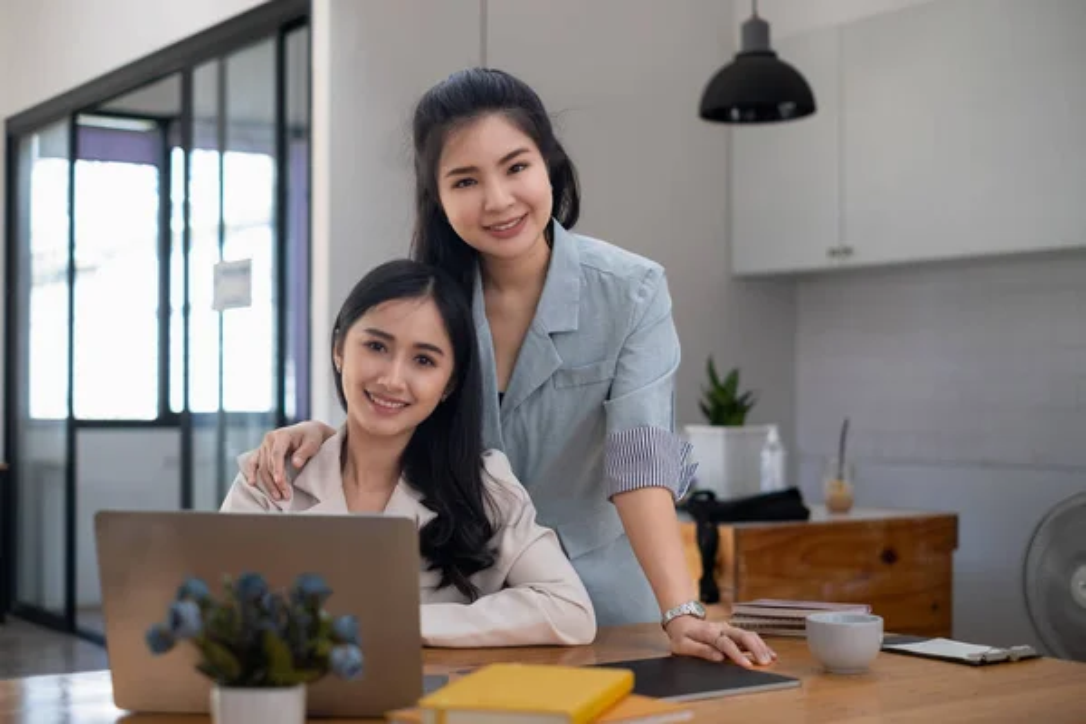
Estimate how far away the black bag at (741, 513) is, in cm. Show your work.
Opposite edges: (679, 508), (809, 509)
Real span ≈ 33.5 cm
Span in pixels = √((809 - 679)² + (509 - 508)²) = 130 px
Focal length ≈ 1460 px
Distance from the camera = focal length · real span / span in pixels = 1460 · 33.5 / 130 = 376.2 cm
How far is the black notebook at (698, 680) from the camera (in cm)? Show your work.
Opposite edges: (598, 665), (799, 684)
Real span ≈ 21.1 cm
Span in pixels = √((799 - 598)² + (684 - 665)²) = 202 px
Distance from the camera = focal length · real span / span in pixels = 1460 · 21.1 / 202 = 152.5 cm
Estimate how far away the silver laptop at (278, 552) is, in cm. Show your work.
Opposite edges: (102, 609), (420, 615)
Real span ≈ 27.4 cm
Span in pixels = √((420 - 102)² + (615 - 609)²) = 318 px
Distance from the camera = focal length · real span / span in pixels = 1460 · 27.4 / 318 = 125.8 cm
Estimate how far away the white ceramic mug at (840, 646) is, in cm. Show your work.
Opposite edges: (806, 638), (883, 638)
Real span ≈ 8.4 cm
Span in pixels = 883 - 806 = 77 px
Distance from the camera = focal length · real span / span in pixels = 1460 · 8.4 / 77 = 159.3 cm
